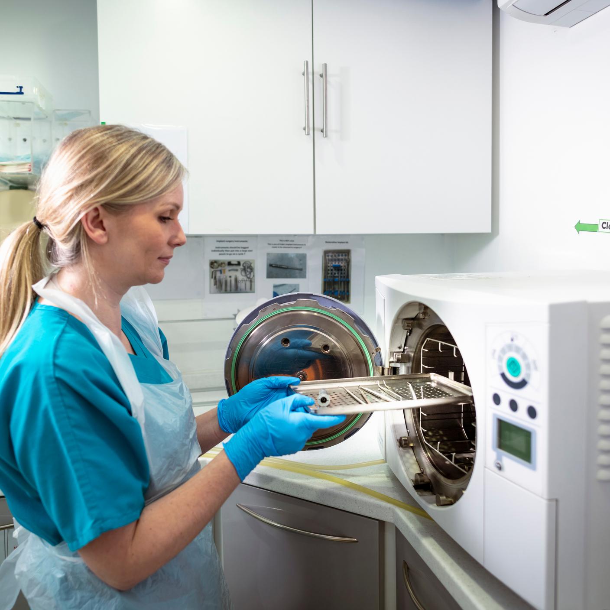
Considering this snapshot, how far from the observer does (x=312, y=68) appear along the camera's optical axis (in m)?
1.48

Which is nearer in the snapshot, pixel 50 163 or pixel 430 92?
pixel 50 163

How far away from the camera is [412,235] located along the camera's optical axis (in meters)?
1.98

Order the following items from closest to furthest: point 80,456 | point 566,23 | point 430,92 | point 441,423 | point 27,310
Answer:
point 80,456, point 27,310, point 441,423, point 566,23, point 430,92

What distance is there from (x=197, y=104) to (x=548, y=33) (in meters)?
1.01

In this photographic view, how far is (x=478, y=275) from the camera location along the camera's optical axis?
43.8 inches

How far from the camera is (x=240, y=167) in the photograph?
1.48 metres

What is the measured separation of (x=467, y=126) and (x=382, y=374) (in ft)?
3.07

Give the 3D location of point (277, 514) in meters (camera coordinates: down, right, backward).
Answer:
(0.51, -0.07, -1.22)

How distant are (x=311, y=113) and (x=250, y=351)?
2.52 ft

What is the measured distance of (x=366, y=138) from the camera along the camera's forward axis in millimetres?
1532

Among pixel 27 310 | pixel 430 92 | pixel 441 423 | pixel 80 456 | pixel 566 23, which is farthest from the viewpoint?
pixel 430 92

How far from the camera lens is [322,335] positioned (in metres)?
1.16

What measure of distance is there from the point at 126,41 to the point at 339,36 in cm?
61

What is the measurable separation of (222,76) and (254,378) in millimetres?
881

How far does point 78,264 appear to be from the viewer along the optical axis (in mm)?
811

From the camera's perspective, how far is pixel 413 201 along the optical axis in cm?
158

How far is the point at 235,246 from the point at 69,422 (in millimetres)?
1244

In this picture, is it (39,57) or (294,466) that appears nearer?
(294,466)

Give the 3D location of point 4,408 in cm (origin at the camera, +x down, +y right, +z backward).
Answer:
(14, -41, -68)

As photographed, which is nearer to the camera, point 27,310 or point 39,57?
point 27,310

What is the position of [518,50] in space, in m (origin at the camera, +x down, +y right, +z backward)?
(-0.78, 0.65, -1.52)

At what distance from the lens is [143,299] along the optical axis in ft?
3.66
